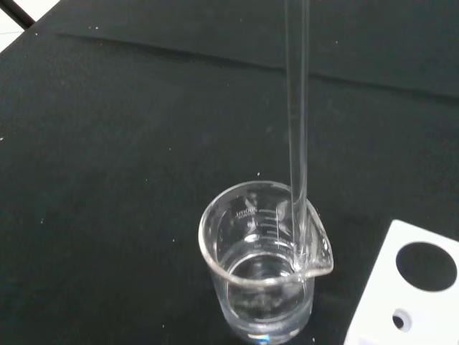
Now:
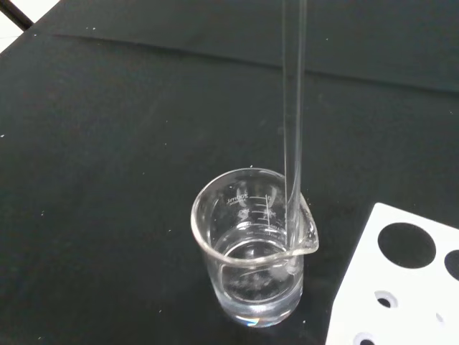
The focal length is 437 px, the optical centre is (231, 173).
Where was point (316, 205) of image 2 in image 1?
[326, 216]
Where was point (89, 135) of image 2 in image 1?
[91, 139]
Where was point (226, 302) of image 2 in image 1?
[234, 319]
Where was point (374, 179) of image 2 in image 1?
[386, 189]
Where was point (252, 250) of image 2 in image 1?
[259, 263]
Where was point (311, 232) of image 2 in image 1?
[325, 250]
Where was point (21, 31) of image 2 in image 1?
[22, 30]
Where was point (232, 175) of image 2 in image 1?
[242, 188]
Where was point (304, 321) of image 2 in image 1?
[313, 339]
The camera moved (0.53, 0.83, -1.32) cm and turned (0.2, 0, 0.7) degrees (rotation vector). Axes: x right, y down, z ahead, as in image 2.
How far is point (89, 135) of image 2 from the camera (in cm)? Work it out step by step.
Match in image 1: (91, 139)
Lens distortion: small
With the camera's turn undone = (91, 139) rotated by (-0.2, 0, -0.7) degrees = (91, 142)
Parallax in y = 142 - 135 = 7 px, too small to triangulate
Estimated depth ~ 44.4 cm
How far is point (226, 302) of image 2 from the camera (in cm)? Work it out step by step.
Match in image 1: (234, 319)
Lens distortion: small
With the camera's turn undone = (234, 319) rotated by (-0.2, 0, -0.7) degrees = (236, 321)
Parallax in y = 321 - 302 = 19 px
Pixels from centre = 321 - 173 = 148 px
Depth = (focal length * move down - pixels from centre * move ahead) / parallax = (437 * 0.83 - 148 * (-1.32)) / 19 = (362.71 - (-195.36)) / 19 = 558.07 / 19 = 29.4 cm
